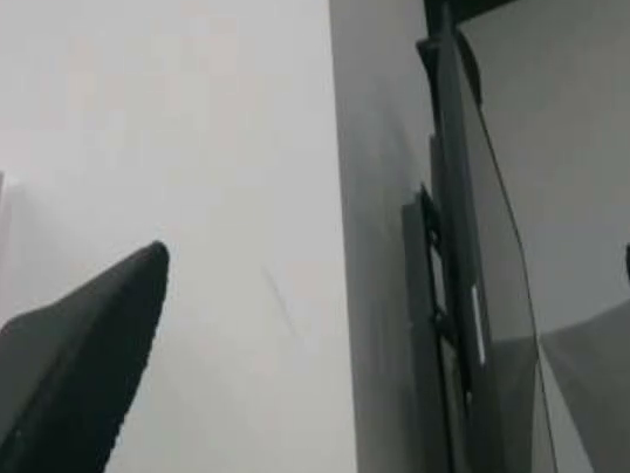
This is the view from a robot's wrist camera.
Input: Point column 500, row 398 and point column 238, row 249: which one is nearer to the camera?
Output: point column 500, row 398
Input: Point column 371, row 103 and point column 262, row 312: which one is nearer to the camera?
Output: point column 262, row 312
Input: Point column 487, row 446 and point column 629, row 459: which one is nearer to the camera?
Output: point column 487, row 446
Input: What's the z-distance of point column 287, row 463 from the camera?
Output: approx. 883 mm
